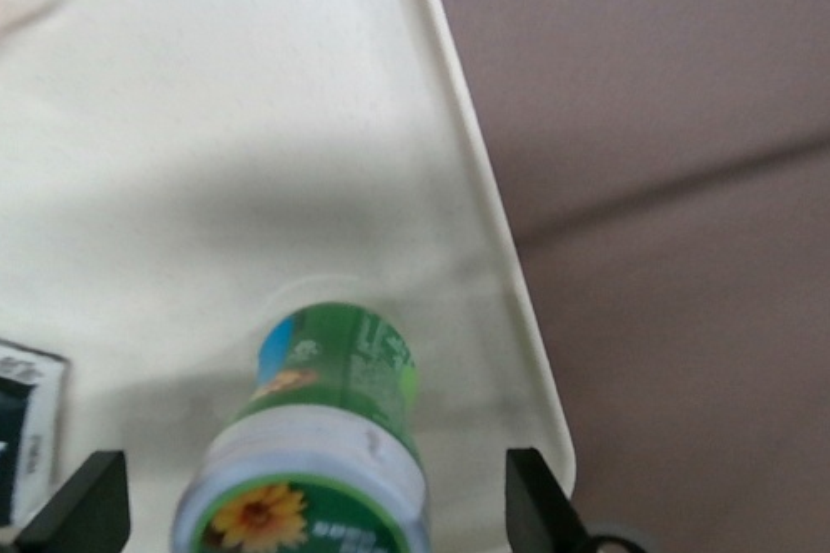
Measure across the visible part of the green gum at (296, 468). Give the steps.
True span ≈ 4.6 cm
Opposite edges: (201, 468), (421, 468)
Span in the image = 421 - 201 = 220 px
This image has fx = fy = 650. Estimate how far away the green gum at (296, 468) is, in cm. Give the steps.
Depth = focal length · true span / span in the image = 650 · 4.6 / 220 = 13.6 cm
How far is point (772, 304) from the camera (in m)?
0.197
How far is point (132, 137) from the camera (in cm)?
19.1
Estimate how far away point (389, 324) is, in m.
0.200
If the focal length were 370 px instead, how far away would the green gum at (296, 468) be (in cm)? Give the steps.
Depth = focal length · true span / span in the image = 370 · 4.6 / 220 = 7.7 cm
